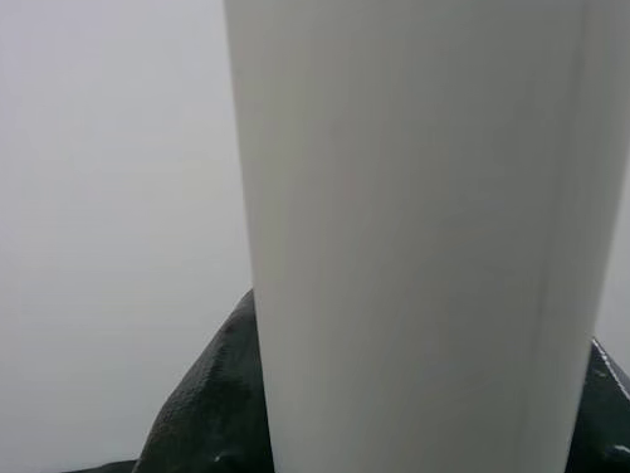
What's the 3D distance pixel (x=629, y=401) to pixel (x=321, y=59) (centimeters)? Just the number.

5.5

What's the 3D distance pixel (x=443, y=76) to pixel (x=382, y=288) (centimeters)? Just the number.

2.4

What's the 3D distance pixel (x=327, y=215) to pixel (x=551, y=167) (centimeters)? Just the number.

2.6

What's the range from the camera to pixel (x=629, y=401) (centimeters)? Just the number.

6.1

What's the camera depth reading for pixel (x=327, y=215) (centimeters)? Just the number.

6.0

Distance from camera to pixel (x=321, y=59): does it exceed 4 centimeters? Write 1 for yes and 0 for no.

1

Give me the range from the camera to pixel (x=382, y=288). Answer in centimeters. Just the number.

6.0

